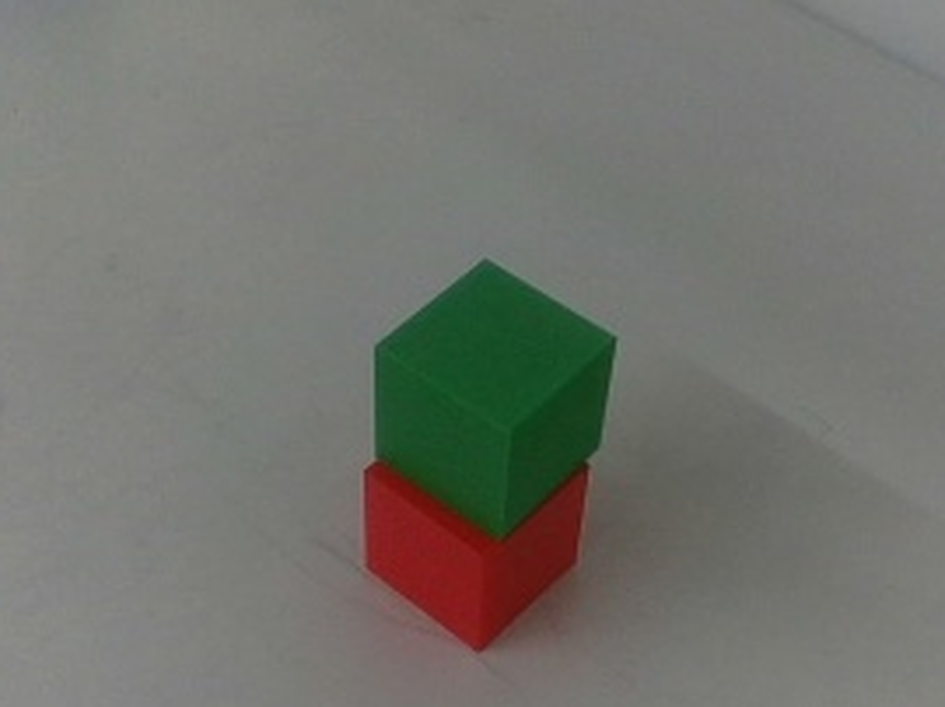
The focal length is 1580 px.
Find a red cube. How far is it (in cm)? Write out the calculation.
Position in the image: (470, 575)
Opposite edges: (364, 555), (574, 558)
Apparent size = sqrt((574 - 364)^2 + (558 - 555)^2) = 210 px
Real size ≈ 6.7 cm
Depth = focal length * real size / apparent size = 1580 * 6.7 / 210 = 50.4 cm
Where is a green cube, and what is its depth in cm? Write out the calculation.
Position in the image: (495, 365)
Opposite edges: (426, 488), (552, 299)
Apparent size = sqrt((552 - 426)^2 + (488 - 299)^2) = 227 px
Real size ≈ 6.7 cm
Depth = focal length * real size / apparent size = 1580 * 6.7 / 227 = 46.6 cm
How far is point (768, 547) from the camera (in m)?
0.534
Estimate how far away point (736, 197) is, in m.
0.654
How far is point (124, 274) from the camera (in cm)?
59.6
